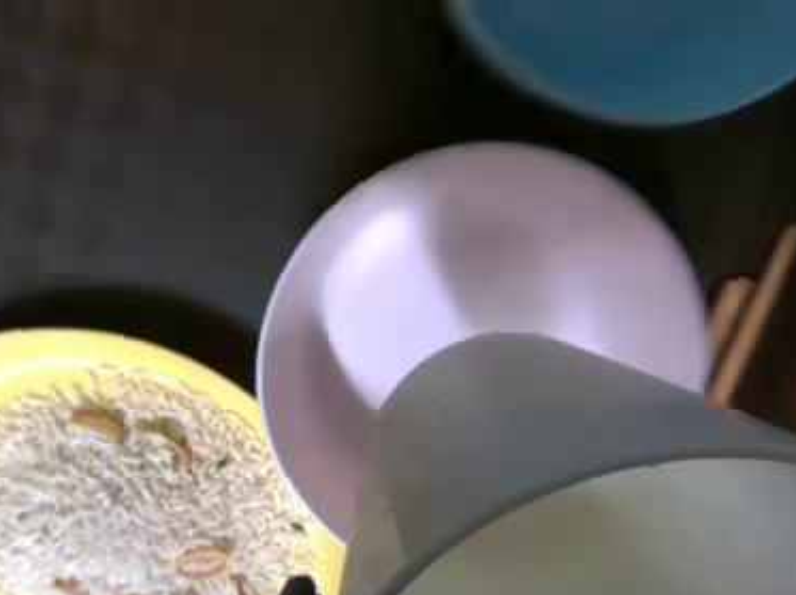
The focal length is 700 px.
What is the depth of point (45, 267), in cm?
22.2
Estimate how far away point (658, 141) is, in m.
0.217
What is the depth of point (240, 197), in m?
0.219
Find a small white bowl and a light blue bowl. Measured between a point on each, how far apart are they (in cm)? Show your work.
Small white bowl: at (491, 237), depth ≈ 19.6 cm
Light blue bowl: at (654, 62), depth ≈ 19.5 cm
Gap across the image ≈ 6.8 cm
Depth gap = 19.6 − 19.5 = 0.1 cm
Straight-line distance = √(gap across the image² + depth gap²) = √(6.8² + 0.1²) = 6.8 cm
